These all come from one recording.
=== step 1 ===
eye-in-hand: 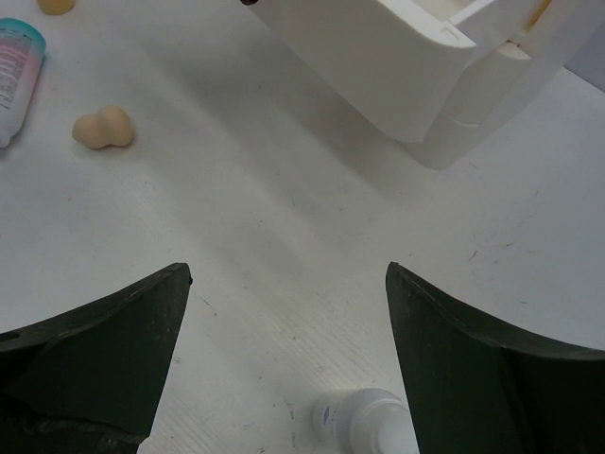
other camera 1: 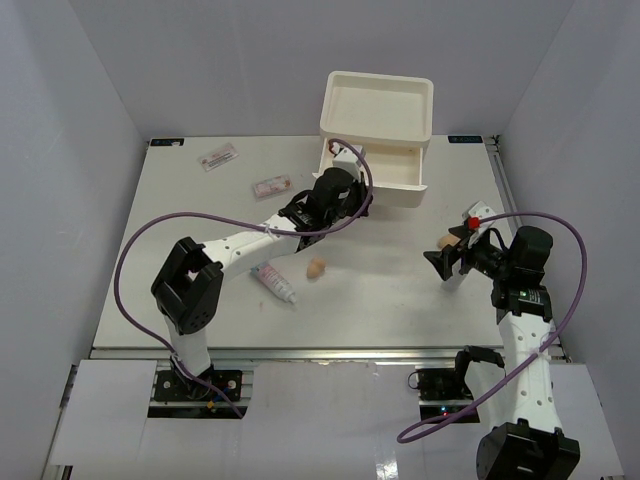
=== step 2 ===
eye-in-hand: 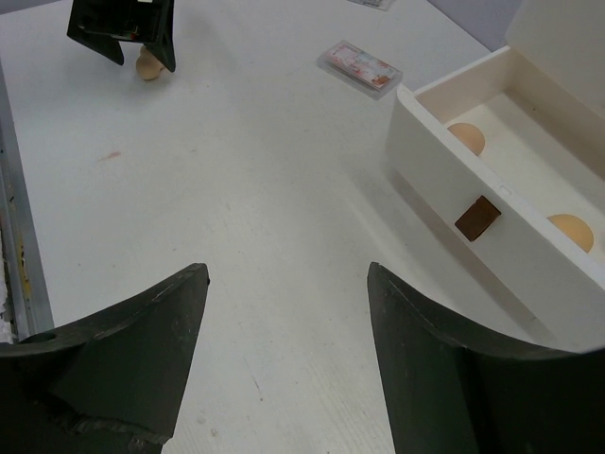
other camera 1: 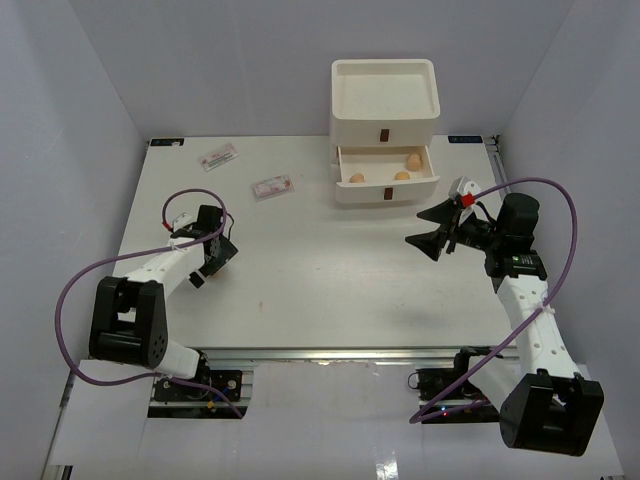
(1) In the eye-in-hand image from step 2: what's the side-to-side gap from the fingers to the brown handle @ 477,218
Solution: About 0.144 meters right.
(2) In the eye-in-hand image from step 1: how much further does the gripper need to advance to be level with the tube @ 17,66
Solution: 0.283 meters from the fingertips.
